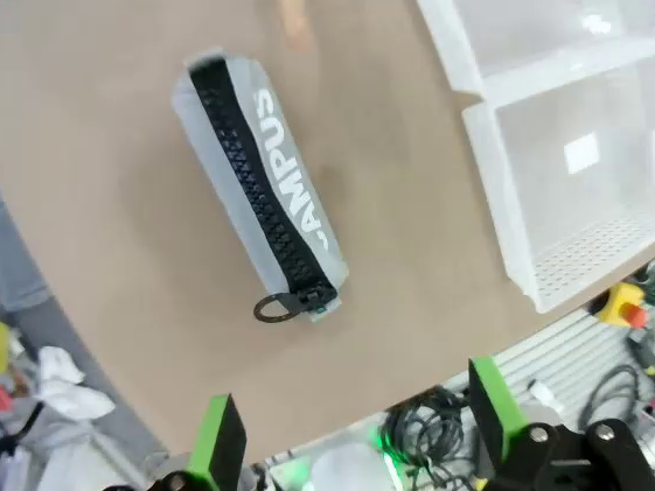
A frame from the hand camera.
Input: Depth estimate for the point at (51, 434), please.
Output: From where the picture was taken, the point at (51, 434) is about 1.358 metres away.
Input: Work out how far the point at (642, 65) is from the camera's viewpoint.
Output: Looking through the camera, the point at (642, 65) is about 0.376 metres away.
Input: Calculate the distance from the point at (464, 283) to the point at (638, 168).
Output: Between the point at (464, 283) and the point at (638, 168), the distance is 0.287 metres.
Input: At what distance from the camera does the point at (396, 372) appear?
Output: The depth of the point at (396, 372) is 0.461 metres.
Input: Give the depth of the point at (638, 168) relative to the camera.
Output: The image puts the point at (638, 168) at a depth of 0.434 metres.
